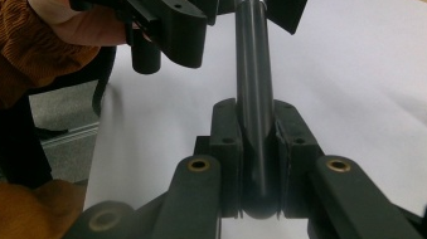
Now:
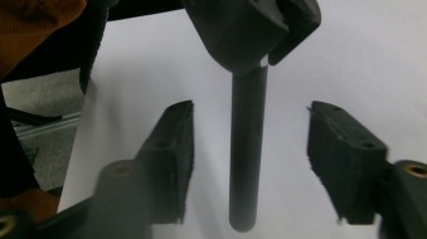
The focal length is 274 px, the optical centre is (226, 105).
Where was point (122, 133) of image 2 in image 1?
[138, 120]
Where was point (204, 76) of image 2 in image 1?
[205, 74]
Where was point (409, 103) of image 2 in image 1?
[377, 89]
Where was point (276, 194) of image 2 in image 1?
hidden
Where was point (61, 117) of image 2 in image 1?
[67, 131]
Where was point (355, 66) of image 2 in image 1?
[334, 62]
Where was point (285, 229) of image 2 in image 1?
hidden
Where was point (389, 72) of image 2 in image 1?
[362, 66]
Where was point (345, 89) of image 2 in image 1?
[324, 80]
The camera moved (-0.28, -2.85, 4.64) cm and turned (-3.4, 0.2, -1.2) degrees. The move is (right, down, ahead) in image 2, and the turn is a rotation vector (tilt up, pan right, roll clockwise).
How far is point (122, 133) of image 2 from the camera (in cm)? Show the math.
Match in image 1: (138, 120)
Lens distortion: small
Without the rotation = (138, 120) rotated by (3.4, -0.2, 1.2) degrees = (137, 102)
Disparity in y = 102 − 133 = -31 px
Pixels from centre = 102 − 105 = -3 px
Depth = (focal length × move down − pixels from centre × move ahead) ÷ disparity = (274 × (-2.85) − (-3) × 4.64) ÷ (-31) = (-780.9 − (-13.92)) ÷ (-31) = -766.98 ÷ (-31) = 24.7 cm
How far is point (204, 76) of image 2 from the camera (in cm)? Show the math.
Match in image 1: (205, 74)
Lens distortion: small
Without the rotation = (205, 74) rotated by (3.4, -0.2, 1.2) degrees = (205, 57)
Disparity in y = 57 − 76 = -19 px
Pixels from centre = 57 − 105 = -48 px
Depth = (focal length × move down − pixels from centre × move ahead) ÷ disparity = (274 × (-2.85) − (-48) × 4.64) ÷ (-19) = (-780.9 − (-222.72)) ÷ (-19) = -558.18 ÷ (-19) = 29.4 cm
